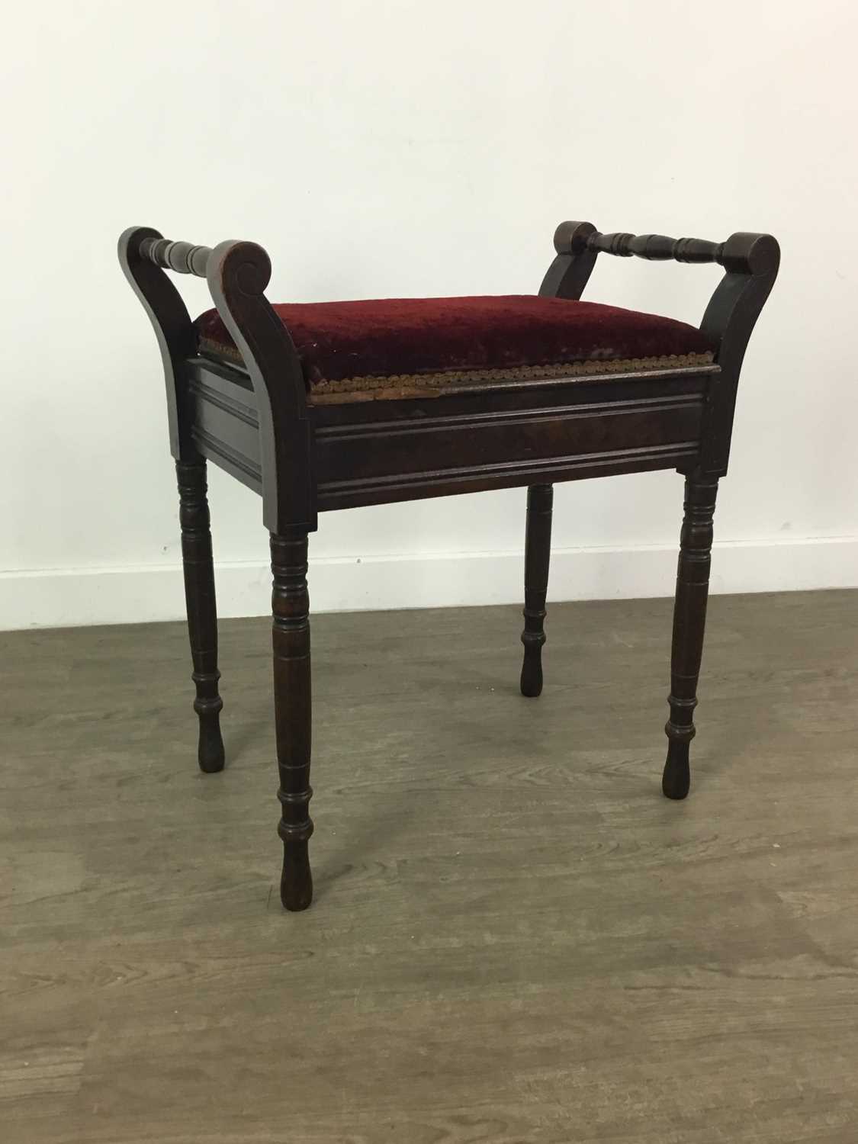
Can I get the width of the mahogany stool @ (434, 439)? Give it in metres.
0.591 m.
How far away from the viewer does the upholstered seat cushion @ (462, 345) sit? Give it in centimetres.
142.8 cm.
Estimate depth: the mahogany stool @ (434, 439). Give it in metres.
1.451 m.
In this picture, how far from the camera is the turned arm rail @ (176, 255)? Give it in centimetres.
143.9 cm.
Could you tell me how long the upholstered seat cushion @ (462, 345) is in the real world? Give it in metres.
0.523 m.
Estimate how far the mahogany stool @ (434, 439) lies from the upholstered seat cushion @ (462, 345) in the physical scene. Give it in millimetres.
100 mm.
